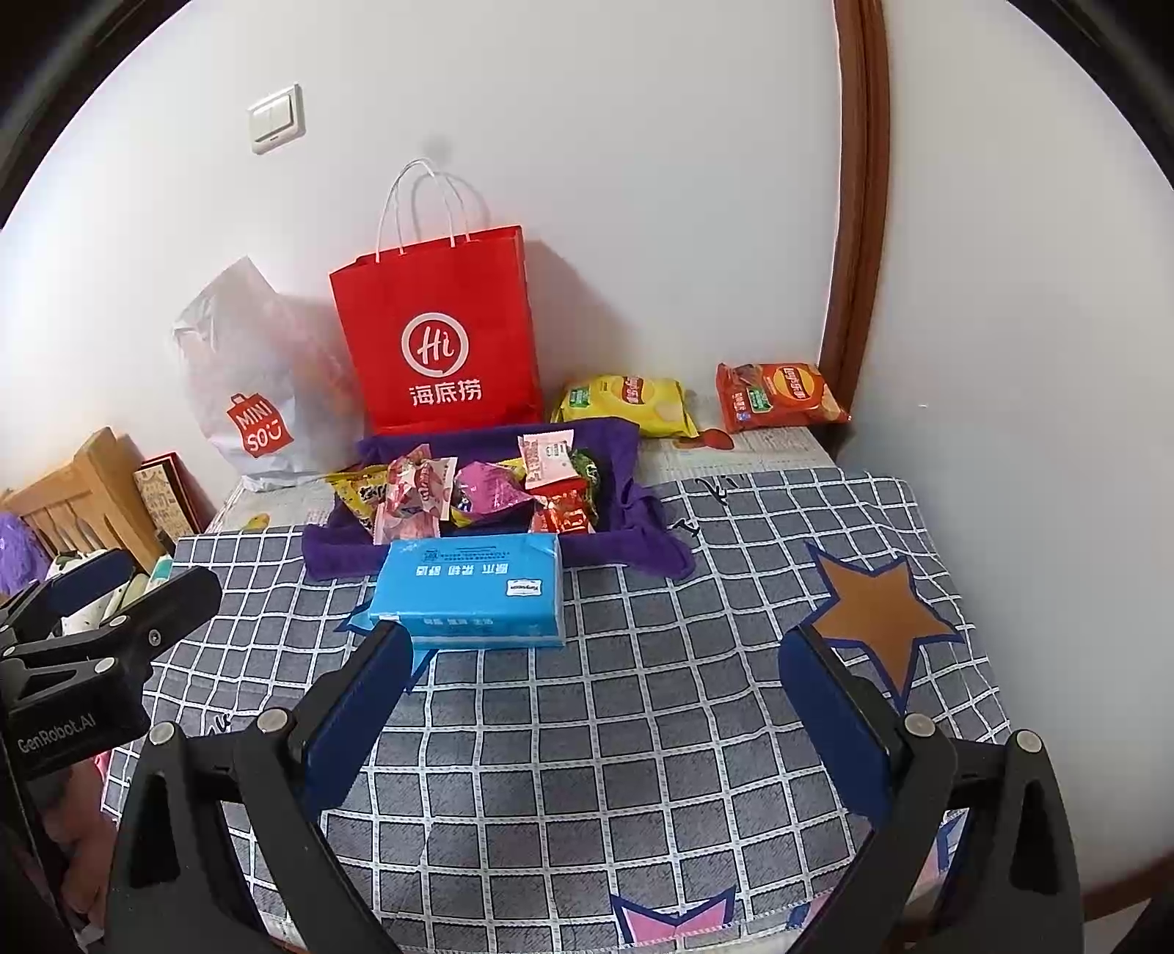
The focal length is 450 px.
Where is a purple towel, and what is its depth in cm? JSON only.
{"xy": [633, 534], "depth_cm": 40.7}
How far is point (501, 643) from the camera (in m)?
0.349
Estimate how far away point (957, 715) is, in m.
0.259
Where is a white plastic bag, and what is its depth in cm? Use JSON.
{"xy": [271, 382], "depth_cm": 43.6}
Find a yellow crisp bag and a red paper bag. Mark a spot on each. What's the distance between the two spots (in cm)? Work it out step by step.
Yellow crisp bag: at (650, 402), depth ≈ 59.2 cm
Red paper bag: at (438, 329), depth ≈ 47.6 cm
Gap across the image ≈ 26.4 cm
Depth gap = 59.2 - 47.6 = 11.6 cm
Straight-line distance = √(gap across the image² + depth gap²) = √(26.4² + 11.6²) = 28.8 cm
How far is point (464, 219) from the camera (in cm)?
48.1
